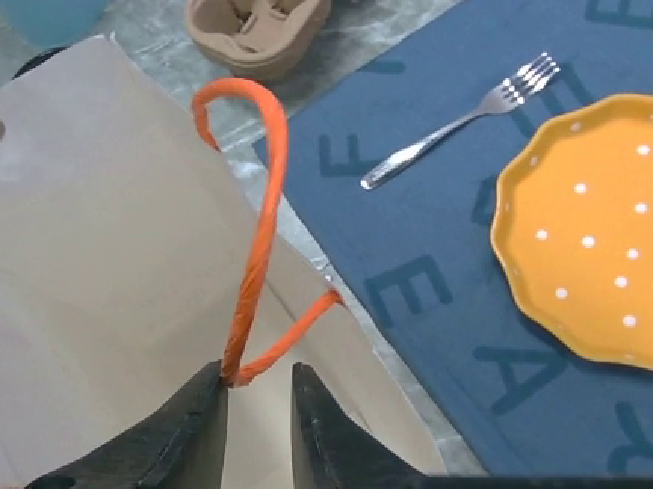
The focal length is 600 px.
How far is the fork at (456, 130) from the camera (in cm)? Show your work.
True size: about 17.1 cm
Endpoints: (369, 189), (555, 63)
Apparent size = sqrt((555 - 369)^2 + (189 - 63)^2) = 225 px
Depth = focal length * true size / apparent size = 600 * 17.1 / 225 = 45.6 cm
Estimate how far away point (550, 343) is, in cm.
40.8
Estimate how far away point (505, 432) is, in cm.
40.2
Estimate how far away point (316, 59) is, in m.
0.51
